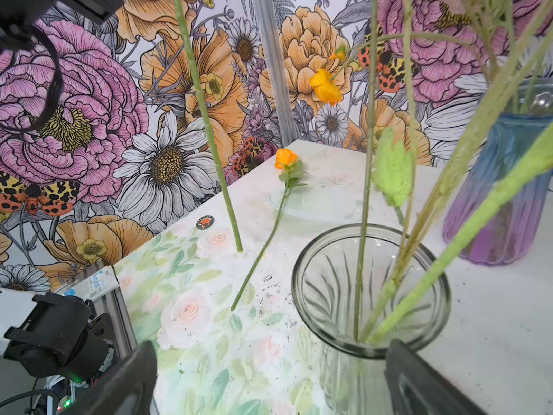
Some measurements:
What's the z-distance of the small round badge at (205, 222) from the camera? approximately 63 cm
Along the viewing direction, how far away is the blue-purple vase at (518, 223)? approximately 31 cm
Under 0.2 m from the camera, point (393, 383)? yes
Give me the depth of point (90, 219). approximately 58 cm
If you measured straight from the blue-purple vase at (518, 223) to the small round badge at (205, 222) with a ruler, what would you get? approximately 61 cm
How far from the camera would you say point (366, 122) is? approximately 68 cm
